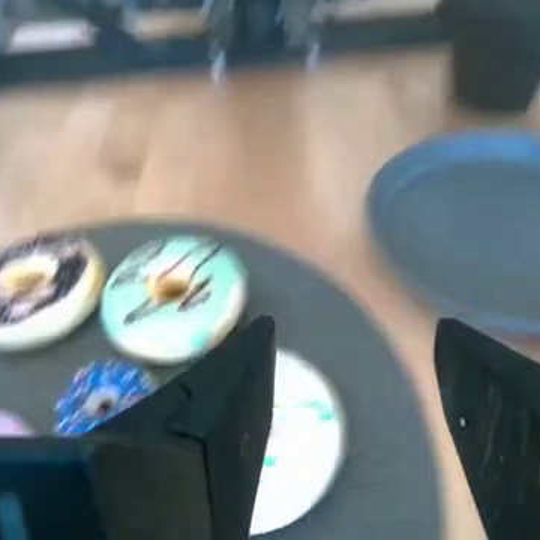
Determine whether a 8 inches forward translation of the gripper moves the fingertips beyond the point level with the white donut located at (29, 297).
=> Yes
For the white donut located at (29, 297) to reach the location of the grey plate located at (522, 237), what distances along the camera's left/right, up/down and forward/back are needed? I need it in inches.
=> 12.0 right, 1.5 up and 2.0 forward
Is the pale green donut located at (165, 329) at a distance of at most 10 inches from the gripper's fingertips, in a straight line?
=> Yes
